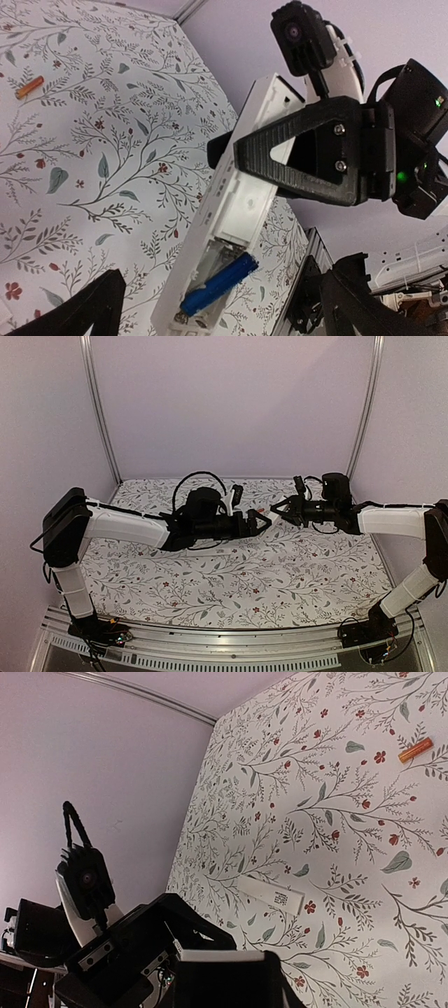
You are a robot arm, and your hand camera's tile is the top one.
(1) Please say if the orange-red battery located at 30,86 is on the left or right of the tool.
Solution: left
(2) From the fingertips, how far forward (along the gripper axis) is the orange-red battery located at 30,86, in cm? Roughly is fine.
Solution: 16
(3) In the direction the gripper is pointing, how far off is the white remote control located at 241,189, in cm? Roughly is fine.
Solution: 3
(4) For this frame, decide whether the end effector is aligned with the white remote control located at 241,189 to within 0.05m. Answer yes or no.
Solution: yes
